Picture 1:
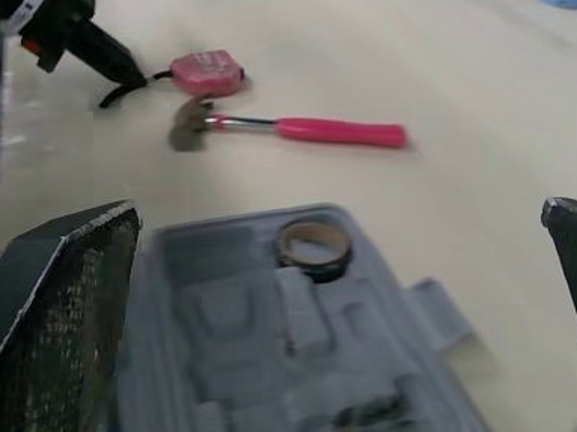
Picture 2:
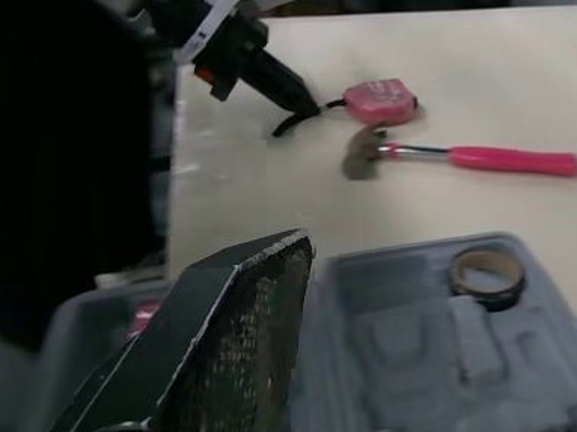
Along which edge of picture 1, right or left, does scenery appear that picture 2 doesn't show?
right
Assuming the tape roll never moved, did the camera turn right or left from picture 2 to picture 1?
right
